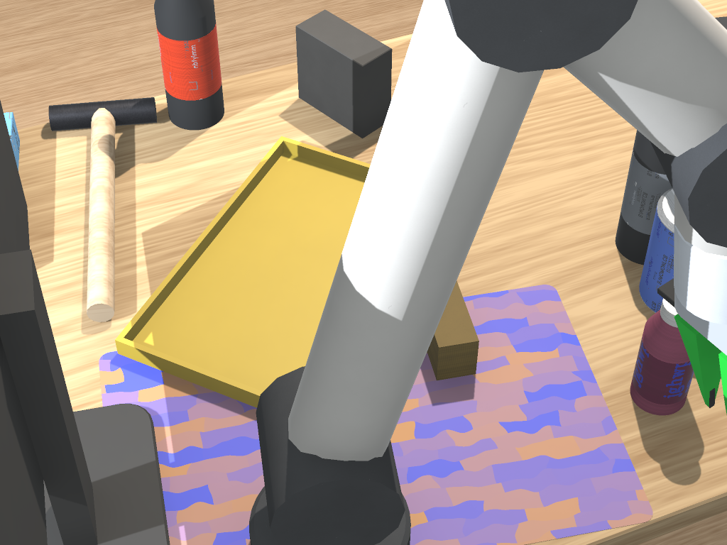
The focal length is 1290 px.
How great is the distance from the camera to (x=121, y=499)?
3.377 ft

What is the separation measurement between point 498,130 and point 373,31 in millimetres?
2136

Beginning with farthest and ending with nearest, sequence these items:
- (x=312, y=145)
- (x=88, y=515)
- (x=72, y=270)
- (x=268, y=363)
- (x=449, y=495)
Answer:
(x=312, y=145) → (x=72, y=270) → (x=268, y=363) → (x=449, y=495) → (x=88, y=515)

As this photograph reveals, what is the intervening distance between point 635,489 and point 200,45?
0.61 metres

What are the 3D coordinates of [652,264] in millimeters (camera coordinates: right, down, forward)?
(259, -7, 1154)

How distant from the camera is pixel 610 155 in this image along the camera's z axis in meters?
1.34

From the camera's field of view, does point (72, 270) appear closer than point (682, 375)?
No

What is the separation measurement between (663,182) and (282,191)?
0.38 meters

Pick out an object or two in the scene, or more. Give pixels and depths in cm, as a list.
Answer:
- hammer [101,186]: 126.8 cm
- box [343,72]: 131.9 cm

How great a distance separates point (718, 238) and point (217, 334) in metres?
0.54

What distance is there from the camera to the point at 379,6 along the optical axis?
2.84 m

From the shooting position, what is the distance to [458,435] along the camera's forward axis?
108.7 centimetres

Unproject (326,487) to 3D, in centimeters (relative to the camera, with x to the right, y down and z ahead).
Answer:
(-2.5, 14.5, 86.7)

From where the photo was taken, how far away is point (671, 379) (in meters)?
1.07

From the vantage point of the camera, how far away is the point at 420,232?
732mm

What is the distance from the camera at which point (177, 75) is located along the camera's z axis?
1318 millimetres

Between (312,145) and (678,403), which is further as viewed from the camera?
(312,145)

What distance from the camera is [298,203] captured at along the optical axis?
1.28 metres
